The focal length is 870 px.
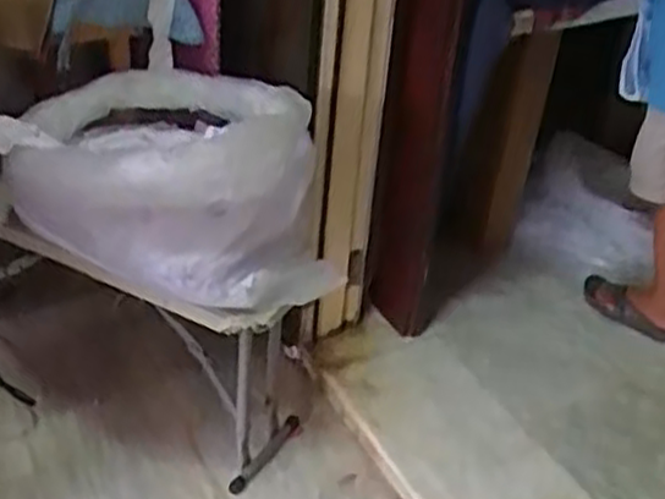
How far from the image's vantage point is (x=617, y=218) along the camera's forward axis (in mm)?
2144

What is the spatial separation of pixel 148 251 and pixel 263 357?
381mm

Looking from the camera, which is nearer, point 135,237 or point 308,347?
point 135,237

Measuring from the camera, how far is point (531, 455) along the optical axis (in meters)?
1.584

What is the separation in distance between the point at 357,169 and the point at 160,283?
0.499 m

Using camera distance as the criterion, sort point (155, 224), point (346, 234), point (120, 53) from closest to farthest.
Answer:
point (155, 224) → point (120, 53) → point (346, 234)

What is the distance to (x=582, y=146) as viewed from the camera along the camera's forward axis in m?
2.226

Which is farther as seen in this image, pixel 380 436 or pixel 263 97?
pixel 380 436

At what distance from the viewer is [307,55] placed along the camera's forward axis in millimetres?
1550

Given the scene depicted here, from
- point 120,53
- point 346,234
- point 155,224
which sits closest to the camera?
point 155,224

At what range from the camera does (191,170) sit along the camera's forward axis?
1319mm

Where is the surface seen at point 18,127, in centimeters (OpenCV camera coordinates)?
(-51.2, -19.9, 140.6)

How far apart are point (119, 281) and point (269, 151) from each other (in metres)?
0.329

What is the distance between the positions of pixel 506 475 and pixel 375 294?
2.246ft

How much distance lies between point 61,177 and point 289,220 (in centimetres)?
37.2

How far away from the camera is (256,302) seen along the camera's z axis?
1.412 meters

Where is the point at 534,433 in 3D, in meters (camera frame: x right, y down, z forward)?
(0.374, 0.341, 1.641)

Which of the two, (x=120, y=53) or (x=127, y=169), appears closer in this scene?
(x=127, y=169)

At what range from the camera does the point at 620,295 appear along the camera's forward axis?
2059 millimetres

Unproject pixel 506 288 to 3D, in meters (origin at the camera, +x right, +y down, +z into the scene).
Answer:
(0.420, 0.093, 2.134)

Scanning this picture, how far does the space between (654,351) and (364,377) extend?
684mm

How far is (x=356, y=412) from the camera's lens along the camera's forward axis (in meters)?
1.722

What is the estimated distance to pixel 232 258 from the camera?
4.592 ft
